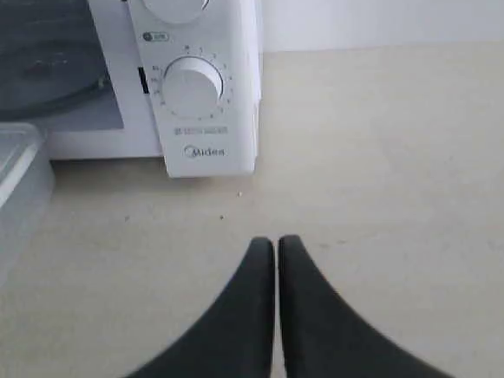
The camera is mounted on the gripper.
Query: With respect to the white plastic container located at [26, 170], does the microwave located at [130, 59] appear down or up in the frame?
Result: up
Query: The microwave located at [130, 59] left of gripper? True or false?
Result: true
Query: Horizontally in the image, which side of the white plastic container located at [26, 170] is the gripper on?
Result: right
